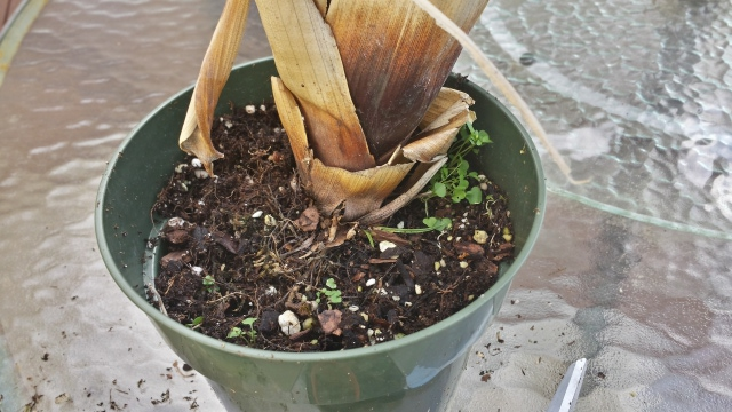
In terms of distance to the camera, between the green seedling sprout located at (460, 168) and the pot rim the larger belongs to the green seedling sprout.
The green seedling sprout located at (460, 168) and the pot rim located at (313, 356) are 11.9 cm apart.
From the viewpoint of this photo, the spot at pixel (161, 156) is 39.3 cm away.
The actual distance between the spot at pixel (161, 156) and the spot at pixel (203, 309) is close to 7.7 cm.
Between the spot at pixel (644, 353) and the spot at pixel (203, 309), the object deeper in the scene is the spot at pixel (644, 353).
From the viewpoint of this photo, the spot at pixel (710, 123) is 51.3 cm away.
